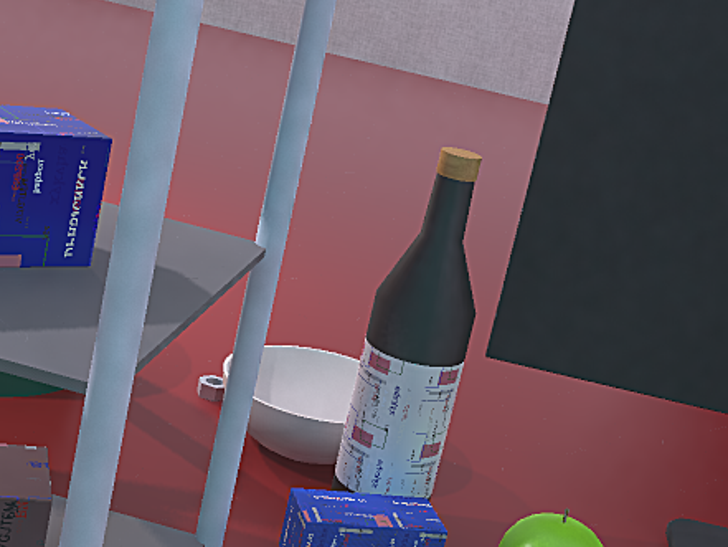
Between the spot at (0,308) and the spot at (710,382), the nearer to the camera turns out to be the spot at (0,308).
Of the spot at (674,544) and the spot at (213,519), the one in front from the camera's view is the spot at (213,519).
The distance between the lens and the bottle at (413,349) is 101.1 centimetres.
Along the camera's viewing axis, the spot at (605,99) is 103.7 centimetres out.
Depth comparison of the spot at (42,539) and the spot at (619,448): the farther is the spot at (619,448).
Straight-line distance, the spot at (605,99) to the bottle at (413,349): 23.5 centimetres.
